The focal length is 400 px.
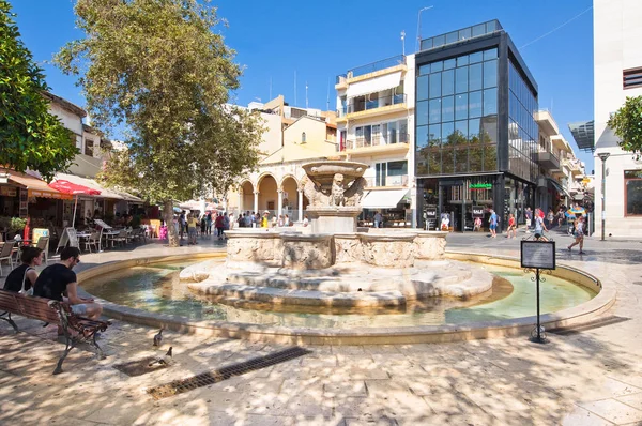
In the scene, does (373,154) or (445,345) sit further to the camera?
(373,154)

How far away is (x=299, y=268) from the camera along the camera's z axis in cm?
830

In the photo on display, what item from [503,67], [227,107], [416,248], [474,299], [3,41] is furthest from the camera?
[503,67]

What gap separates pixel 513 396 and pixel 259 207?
139 feet

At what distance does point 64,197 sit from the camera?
45.8ft

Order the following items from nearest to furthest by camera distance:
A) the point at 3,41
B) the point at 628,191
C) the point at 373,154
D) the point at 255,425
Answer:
1. the point at 255,425
2. the point at 3,41
3. the point at 628,191
4. the point at 373,154

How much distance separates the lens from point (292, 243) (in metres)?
8.34

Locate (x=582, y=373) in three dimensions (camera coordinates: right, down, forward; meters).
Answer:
(2.51, 1.54, 3.83)

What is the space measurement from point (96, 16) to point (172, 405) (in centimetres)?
1566

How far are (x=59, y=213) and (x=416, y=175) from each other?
23644 millimetres

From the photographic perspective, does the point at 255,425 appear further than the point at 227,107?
No

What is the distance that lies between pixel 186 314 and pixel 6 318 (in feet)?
7.60

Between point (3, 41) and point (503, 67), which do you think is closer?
point (3, 41)

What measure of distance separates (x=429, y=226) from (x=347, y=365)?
27462mm

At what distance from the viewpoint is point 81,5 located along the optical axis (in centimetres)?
1491

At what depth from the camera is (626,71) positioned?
2161 centimetres

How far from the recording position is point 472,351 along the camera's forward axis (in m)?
4.40

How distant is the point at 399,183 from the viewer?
32.6 m

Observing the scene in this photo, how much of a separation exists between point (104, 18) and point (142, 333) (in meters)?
13.7

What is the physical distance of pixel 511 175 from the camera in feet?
96.2

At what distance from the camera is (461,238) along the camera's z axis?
23.3 m

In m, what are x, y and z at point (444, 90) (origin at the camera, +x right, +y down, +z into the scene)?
(9.30, -9.22, 29.98)

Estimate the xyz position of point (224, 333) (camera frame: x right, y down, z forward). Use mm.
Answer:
(-1172, 1457, 4820)
